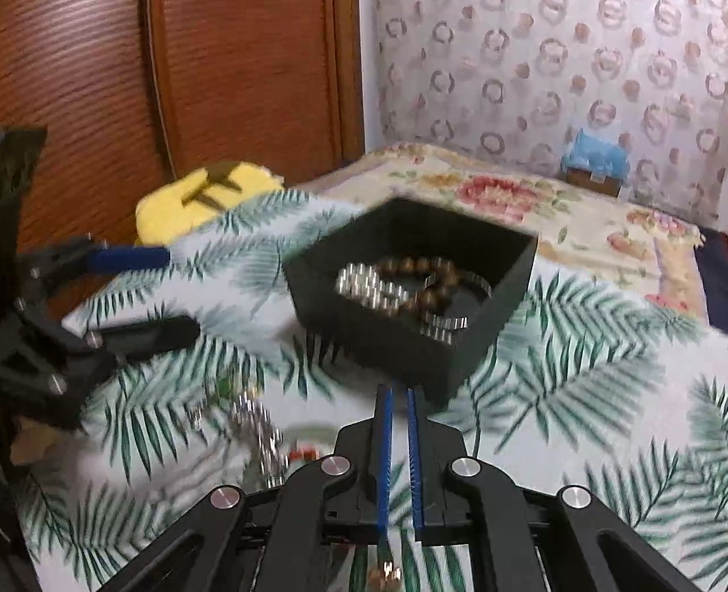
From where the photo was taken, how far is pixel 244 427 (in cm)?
19.7

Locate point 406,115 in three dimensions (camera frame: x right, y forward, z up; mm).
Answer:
(253, 2095, 1180)

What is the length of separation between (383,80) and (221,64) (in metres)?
1.524

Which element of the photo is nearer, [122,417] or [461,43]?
[122,417]

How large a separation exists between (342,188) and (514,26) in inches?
57.74

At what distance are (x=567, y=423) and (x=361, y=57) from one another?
7.877 feet

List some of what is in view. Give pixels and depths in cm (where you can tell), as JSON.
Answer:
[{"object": "box", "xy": [378, 336], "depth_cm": 19.5}, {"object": "slatted wardrobe", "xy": [115, 65]}]

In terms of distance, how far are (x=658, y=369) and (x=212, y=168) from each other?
83.2cm

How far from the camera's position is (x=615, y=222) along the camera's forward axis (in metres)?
0.929

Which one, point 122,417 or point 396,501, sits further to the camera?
point 122,417

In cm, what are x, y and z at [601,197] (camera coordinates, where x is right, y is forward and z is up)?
(87.1, 106.5, 38.0)

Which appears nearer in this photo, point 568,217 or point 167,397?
point 167,397

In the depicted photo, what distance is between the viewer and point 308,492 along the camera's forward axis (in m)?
0.069

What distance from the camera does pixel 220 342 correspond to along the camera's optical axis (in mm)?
258

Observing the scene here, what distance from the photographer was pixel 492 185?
45.68 inches

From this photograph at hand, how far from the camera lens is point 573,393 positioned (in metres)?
0.186

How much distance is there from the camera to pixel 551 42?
1337 mm

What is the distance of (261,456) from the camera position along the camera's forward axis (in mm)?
179
